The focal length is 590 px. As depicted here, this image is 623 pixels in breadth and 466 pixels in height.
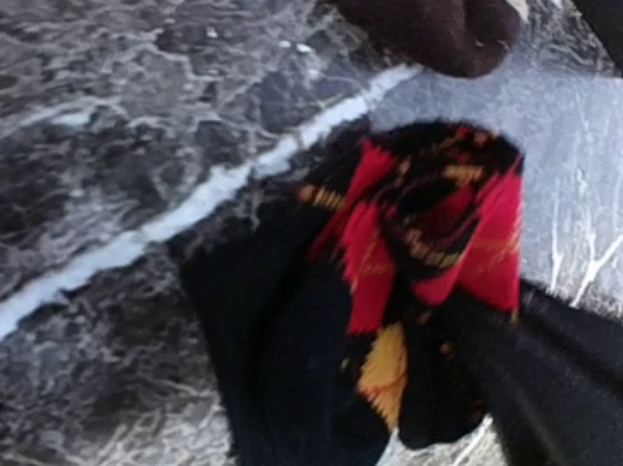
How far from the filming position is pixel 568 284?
0.969 feet

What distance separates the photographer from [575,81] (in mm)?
254

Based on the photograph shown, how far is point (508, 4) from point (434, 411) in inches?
4.68

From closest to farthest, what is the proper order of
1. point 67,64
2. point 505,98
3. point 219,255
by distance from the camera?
point 67,64
point 219,255
point 505,98

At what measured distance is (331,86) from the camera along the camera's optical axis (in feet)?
0.448

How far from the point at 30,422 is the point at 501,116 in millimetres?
177

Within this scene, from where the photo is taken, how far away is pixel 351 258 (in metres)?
0.134

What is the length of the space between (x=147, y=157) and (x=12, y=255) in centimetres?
3.1

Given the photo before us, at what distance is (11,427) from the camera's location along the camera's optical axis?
9.4 centimetres

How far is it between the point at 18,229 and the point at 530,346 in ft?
0.389

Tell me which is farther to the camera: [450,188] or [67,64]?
[450,188]

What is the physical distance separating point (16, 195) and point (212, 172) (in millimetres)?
41

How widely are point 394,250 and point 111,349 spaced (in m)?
0.069

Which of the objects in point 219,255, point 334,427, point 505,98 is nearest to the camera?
point 219,255

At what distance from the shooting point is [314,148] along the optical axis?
0.136 metres

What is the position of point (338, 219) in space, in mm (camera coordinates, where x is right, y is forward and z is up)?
(6, 134, 3)

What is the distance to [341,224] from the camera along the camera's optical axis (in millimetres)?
133

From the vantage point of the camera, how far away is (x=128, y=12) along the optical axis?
9.6 cm

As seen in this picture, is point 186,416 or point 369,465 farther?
point 369,465

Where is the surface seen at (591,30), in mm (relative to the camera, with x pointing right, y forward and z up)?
(142, 263, 100)

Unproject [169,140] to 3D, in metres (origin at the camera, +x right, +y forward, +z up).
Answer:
(-0.026, 0.108, 0.018)

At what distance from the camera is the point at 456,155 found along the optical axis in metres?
0.144
